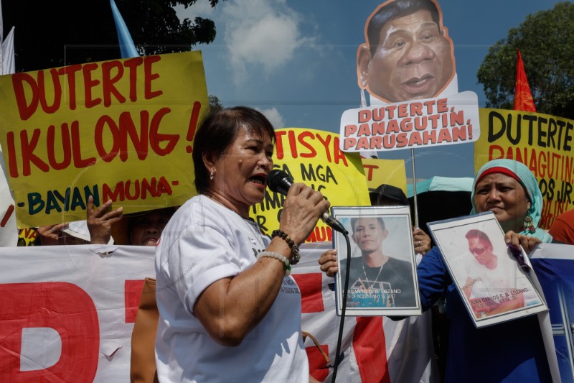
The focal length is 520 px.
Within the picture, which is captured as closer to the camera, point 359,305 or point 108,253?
point 359,305

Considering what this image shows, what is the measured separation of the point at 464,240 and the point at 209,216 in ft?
3.77

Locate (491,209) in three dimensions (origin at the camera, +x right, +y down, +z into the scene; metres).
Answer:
(0.95, 0.08, 2.43)

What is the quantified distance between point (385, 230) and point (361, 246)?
12 centimetres

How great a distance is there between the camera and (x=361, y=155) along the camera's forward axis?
159 inches

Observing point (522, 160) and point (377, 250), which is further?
point (522, 160)

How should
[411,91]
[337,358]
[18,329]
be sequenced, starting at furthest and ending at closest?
[411,91] > [18,329] > [337,358]

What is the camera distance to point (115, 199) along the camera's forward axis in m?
2.65

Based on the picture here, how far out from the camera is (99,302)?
2467mm

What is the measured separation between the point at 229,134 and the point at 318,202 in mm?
378

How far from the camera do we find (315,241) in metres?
3.17

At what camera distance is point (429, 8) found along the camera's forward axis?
308 cm

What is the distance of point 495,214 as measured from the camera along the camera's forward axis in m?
2.42

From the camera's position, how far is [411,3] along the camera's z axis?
120 inches

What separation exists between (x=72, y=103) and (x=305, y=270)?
1.49 m

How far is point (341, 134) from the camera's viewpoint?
3221mm

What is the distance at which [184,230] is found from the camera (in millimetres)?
1347

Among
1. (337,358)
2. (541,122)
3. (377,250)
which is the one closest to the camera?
(337,358)

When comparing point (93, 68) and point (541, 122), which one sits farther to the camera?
point (541, 122)

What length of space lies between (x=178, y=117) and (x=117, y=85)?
0.36 m

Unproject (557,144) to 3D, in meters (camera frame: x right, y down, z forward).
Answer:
(1.93, -0.33, 3.71)

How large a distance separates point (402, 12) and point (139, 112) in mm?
1630

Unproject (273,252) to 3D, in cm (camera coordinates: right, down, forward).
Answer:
(-4, 16, 133)
